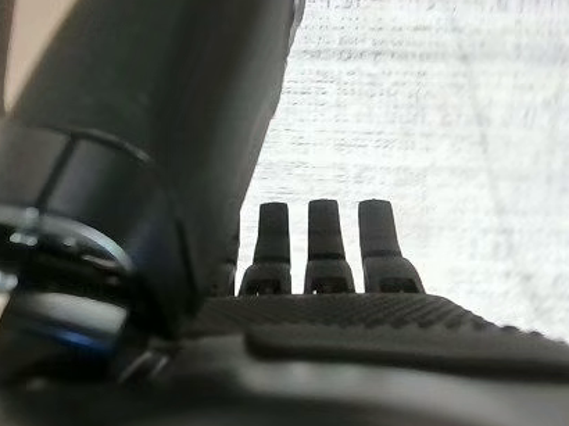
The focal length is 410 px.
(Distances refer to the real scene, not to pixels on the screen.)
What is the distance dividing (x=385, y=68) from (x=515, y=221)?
26.6 centimetres

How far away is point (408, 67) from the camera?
0.543 metres

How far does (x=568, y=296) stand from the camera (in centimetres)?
59.5

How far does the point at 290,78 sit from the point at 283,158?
107 millimetres

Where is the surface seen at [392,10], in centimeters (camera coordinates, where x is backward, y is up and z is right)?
(-53.0, 25.8, 13.6)

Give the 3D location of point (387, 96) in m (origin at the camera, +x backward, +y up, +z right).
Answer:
(-0.550, 0.154, 0.135)

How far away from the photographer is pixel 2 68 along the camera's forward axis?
0.360m

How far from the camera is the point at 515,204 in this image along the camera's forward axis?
572 millimetres

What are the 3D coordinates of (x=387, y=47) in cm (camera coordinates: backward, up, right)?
(-53.8, 21.4, 13.2)

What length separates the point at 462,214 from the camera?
1.891ft

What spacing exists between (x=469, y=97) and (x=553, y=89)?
10.1 cm

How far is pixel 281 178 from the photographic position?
22.54 inches

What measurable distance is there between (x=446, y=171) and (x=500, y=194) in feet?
0.251

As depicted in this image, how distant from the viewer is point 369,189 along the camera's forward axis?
22.56 inches

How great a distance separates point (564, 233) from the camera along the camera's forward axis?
0.579 m

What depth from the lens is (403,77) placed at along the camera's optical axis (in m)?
0.545
